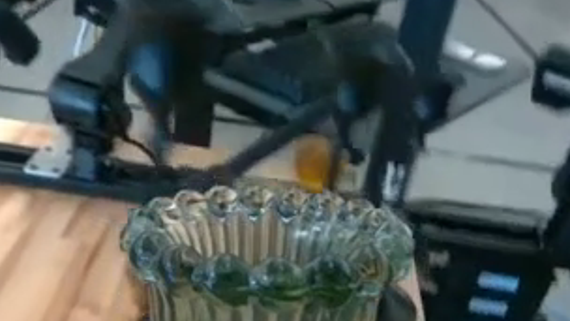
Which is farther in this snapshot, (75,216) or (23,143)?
(23,143)

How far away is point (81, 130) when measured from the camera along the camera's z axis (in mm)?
732

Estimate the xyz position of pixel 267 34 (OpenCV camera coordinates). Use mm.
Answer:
(-35, -212, 1076)

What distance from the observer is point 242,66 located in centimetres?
101.1

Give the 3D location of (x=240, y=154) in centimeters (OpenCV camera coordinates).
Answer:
(-5.4, -0.6, 72.7)

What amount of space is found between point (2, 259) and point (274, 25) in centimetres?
63.6

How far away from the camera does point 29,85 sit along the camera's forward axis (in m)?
3.088

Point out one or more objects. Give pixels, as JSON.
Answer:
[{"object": "pale green-grey ribbed glass holder", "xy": [265, 316]}]

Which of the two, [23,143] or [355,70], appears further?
[23,143]

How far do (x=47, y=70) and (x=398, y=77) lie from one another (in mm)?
3018

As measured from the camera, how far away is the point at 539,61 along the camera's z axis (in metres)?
0.604

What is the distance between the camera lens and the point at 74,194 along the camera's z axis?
759 mm

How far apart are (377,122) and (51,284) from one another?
1.301 ft

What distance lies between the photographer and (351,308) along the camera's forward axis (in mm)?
77

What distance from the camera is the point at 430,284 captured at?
791mm

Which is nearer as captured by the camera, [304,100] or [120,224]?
[120,224]

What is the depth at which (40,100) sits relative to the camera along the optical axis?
295.8 cm

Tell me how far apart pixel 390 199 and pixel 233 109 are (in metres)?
0.385
